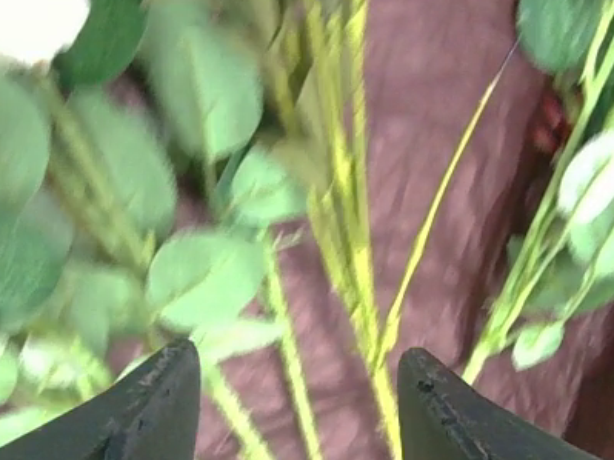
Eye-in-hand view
Question: Distance between the surface at (x=473, y=57) and the surface at (x=345, y=105) please
Answer: The distance separating the surface at (x=473, y=57) and the surface at (x=345, y=105) is roughly 9.2 cm.

Question: How far from the camera would you say the surface at (x=473, y=57) is?
Answer: Judging by eye, the surface at (x=473, y=57) is 26.3 cm from the camera.

Question: How far is the surface at (x=36, y=360) from where the picture was taken?
Answer: The estimated depth of the surface at (x=36, y=360) from the camera is 17.7 cm.

